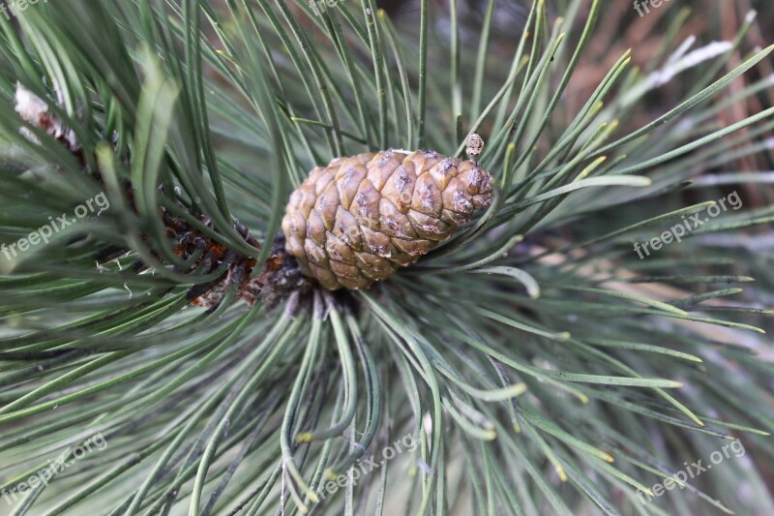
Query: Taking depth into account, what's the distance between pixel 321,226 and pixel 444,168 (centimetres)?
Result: ~5 cm
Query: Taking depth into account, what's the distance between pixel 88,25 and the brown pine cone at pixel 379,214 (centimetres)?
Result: ~9 cm
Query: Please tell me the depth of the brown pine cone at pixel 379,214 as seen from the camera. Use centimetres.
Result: ~25 cm
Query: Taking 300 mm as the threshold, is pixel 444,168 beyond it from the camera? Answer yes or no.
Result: no
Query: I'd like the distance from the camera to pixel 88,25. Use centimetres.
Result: ~19 cm
